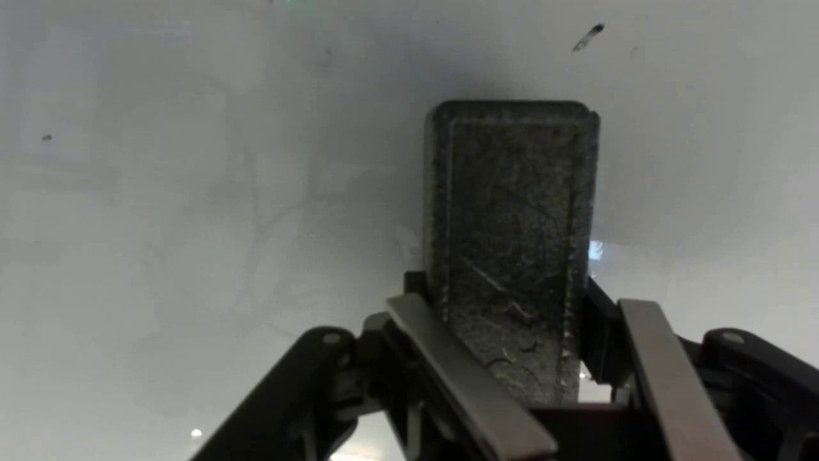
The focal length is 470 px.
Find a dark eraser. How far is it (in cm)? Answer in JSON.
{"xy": [519, 192], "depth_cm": 13.7}
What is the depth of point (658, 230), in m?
0.196
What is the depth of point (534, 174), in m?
0.136
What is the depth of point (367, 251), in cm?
19.5
